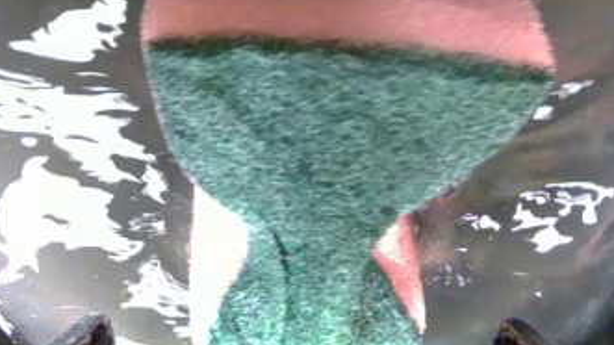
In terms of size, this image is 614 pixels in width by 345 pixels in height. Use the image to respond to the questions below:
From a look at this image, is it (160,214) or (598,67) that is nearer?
(598,67)

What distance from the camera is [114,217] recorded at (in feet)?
0.435

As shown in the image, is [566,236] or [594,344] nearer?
[566,236]

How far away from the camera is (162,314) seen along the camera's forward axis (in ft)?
0.541

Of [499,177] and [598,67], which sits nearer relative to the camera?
[598,67]

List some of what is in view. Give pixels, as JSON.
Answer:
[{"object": "green-and-pink sponge", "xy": [325, 169]}]

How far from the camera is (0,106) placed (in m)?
0.106

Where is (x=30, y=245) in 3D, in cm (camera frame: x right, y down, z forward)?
(-6.3, 1.7, 13.7)

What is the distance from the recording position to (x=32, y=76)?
102mm

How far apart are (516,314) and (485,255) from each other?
0.121ft

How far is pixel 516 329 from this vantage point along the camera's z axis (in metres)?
0.089

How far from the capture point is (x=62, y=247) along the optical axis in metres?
0.139

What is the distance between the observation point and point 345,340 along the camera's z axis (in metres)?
0.117

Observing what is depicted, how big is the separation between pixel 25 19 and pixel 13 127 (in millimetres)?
25

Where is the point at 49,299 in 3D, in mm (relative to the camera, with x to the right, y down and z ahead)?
(-65, 32, 154)

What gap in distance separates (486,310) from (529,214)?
1.81 inches

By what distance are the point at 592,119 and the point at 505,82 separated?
5.8 centimetres

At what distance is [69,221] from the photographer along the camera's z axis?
0.132 metres
